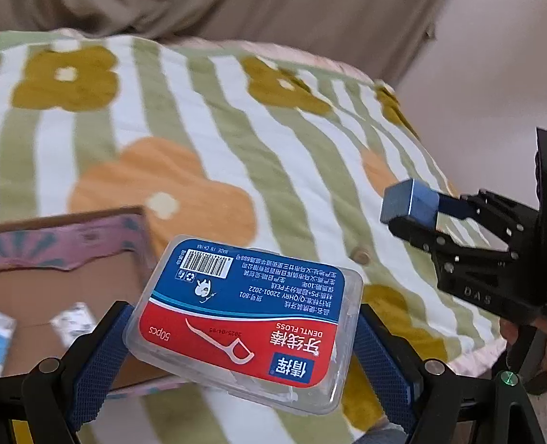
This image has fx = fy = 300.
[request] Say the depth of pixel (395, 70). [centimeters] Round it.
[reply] 124 cm
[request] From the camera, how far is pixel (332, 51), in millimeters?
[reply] 1088 mm
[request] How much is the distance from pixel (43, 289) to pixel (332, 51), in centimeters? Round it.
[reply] 127 cm
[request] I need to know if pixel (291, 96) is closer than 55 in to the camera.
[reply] Yes
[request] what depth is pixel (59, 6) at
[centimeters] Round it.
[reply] 49 cm
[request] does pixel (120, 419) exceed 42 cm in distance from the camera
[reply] No
